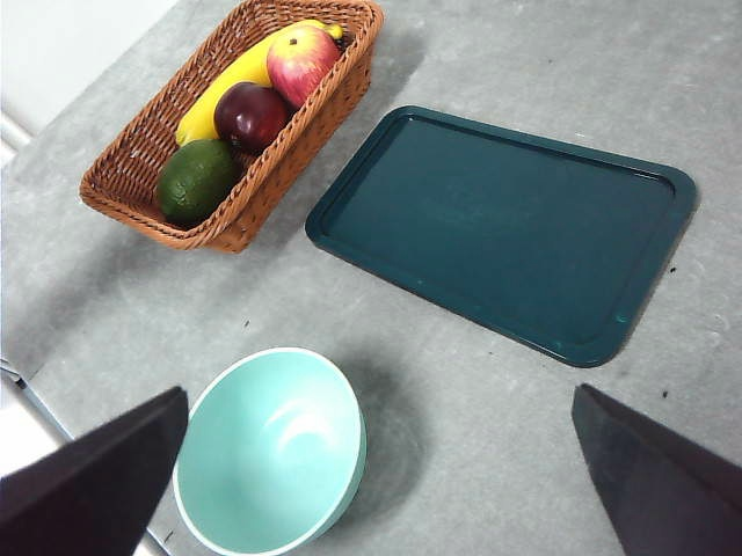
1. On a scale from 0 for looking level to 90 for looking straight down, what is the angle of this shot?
54 degrees
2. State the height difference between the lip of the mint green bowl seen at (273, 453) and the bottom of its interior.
2.3 inches
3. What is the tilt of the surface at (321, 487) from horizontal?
17 degrees
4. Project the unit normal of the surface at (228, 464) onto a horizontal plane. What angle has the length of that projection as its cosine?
29 degrees
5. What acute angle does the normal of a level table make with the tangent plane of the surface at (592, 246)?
89 degrees
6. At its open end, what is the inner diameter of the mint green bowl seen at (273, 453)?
4.3 inches
